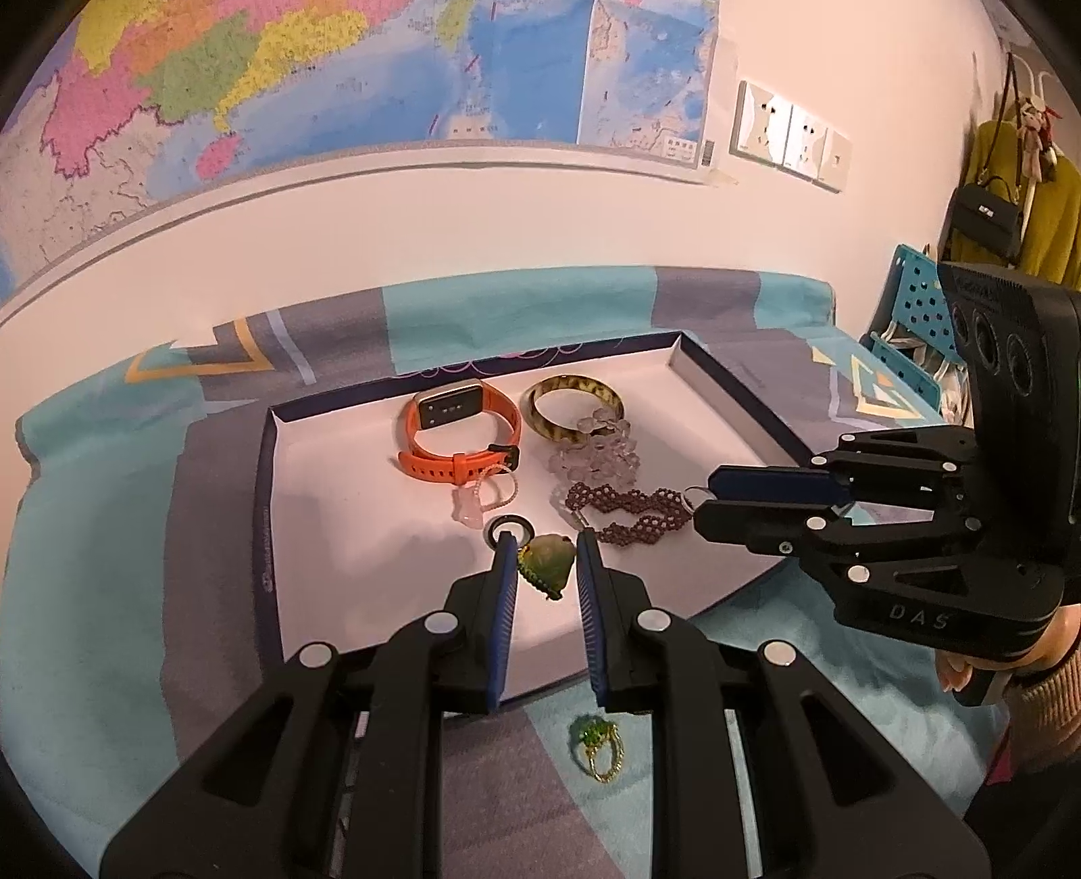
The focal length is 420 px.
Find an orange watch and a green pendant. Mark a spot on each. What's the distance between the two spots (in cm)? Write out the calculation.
Orange watch: pixel (448, 404), depth ≈ 23.7 cm
Green pendant: pixel (546, 560), depth ≈ 12.5 cm
Gap in the image plane ≈ 8.0 cm
Depth gap = 23.7 - 12.5 = 11.2 cm
Total distance = sqrt(gap in the image plane^2 + depth gap^2) = sqrt(8.0^2 + 11.2^2) = 13.8 cm
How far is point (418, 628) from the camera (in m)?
0.076
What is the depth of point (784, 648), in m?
0.065
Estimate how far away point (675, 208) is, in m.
0.350
